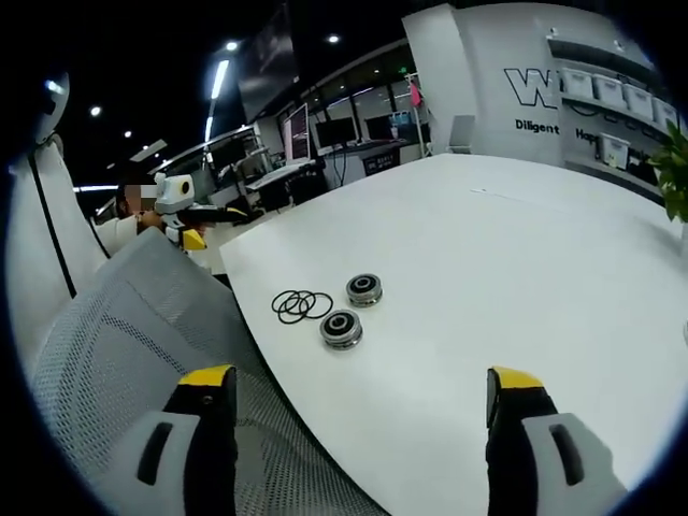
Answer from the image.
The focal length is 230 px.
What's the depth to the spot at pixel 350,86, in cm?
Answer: The spot at pixel 350,86 sits 344.2 cm from the camera.
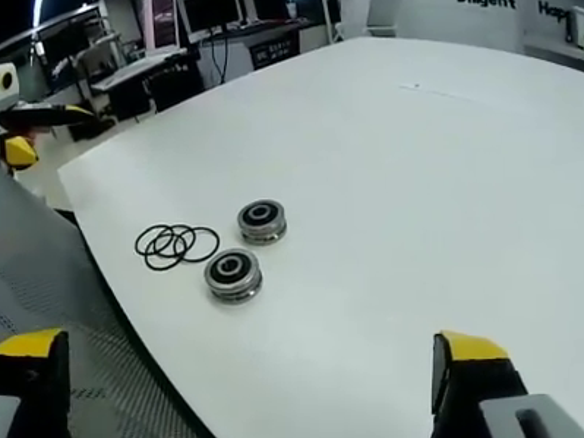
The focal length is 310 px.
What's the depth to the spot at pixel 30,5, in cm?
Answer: The spot at pixel 30,5 sits 260.6 cm from the camera.
